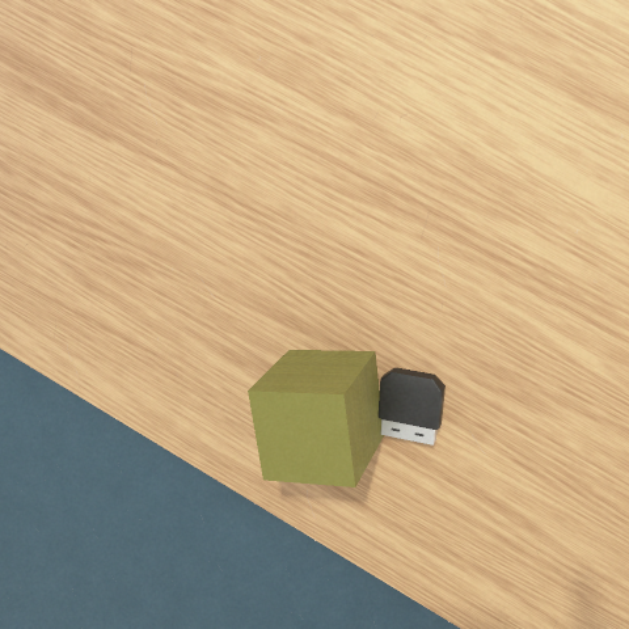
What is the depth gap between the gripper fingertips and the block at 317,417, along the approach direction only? 24.0cm
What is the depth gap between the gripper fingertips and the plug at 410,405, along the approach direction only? 27.4cm
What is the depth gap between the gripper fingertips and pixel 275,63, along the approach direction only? 33.2cm
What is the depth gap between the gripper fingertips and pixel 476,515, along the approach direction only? 26.3cm
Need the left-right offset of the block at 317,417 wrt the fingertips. left by 4.0cm
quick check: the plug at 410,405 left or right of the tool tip right
